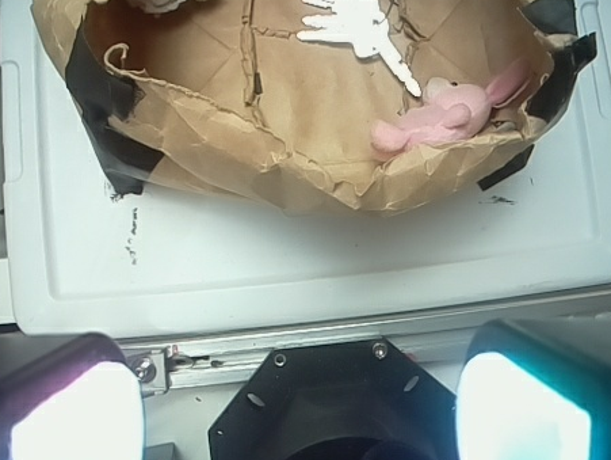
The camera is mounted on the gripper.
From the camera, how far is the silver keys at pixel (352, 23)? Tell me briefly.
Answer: The depth is 11.2 inches.
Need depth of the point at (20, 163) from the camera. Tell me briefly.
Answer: Looks like 10.9 inches.
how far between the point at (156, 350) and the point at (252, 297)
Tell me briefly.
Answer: Just about 2.7 inches.
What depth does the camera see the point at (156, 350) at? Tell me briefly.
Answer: I'd say 10.9 inches.
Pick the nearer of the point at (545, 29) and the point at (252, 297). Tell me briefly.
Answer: Should be the point at (545, 29).
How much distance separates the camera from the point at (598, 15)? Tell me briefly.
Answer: That's 11.4 inches.
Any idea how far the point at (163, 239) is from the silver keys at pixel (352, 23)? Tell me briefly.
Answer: Around 7.3 inches.
